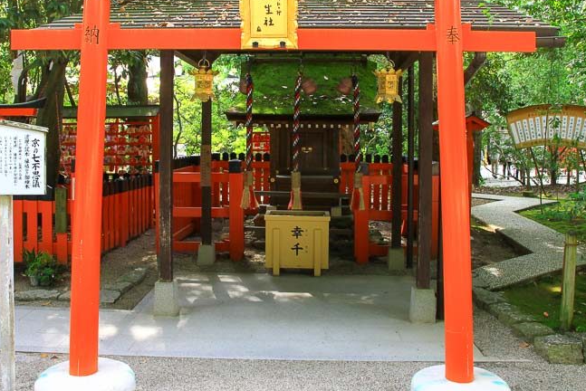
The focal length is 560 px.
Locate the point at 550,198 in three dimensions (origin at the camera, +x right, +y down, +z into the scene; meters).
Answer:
(6.91, 0.09, 14.77)

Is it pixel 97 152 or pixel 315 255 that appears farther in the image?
pixel 315 255

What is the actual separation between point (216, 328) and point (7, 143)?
9.00 ft

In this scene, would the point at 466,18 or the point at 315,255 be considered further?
the point at 315,255

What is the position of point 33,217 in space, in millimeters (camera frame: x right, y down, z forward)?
(-3481, 293, 7727)

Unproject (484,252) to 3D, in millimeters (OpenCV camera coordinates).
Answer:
(3331, 985, 9671)

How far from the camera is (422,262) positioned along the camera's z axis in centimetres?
597

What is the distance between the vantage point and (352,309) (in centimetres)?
662

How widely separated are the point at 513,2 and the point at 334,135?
14.6ft

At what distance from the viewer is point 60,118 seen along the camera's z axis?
34.7 feet

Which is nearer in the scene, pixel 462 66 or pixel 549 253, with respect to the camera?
pixel 462 66

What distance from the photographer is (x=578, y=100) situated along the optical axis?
41.7 ft

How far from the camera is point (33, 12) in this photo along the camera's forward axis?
8745mm

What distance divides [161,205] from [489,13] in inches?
154

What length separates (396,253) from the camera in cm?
844

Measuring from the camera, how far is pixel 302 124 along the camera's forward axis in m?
10.7

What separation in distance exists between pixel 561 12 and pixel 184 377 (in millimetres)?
6429

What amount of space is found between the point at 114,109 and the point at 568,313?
32.4 ft

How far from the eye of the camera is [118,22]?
4.98m

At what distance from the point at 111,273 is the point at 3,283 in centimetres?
383

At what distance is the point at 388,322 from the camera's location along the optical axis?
6.10m

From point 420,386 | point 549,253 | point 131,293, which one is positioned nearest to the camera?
point 420,386

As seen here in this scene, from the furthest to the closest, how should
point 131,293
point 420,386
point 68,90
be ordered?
point 68,90, point 131,293, point 420,386
